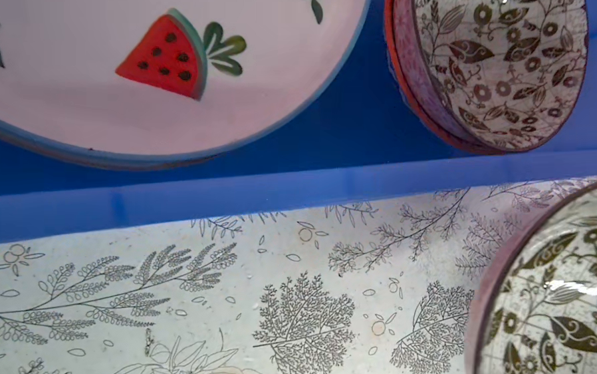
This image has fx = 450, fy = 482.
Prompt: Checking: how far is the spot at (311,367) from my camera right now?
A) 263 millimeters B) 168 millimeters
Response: A) 263 millimeters

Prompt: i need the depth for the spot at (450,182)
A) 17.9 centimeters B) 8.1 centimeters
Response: A) 17.9 centimeters

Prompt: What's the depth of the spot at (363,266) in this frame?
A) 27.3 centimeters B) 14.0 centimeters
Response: A) 27.3 centimeters

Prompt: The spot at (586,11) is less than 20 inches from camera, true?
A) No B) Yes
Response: B) Yes

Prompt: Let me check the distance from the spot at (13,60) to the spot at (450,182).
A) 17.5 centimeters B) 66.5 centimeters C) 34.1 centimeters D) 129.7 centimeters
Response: A) 17.5 centimeters

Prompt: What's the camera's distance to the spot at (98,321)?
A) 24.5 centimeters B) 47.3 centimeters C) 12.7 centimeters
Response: A) 24.5 centimeters

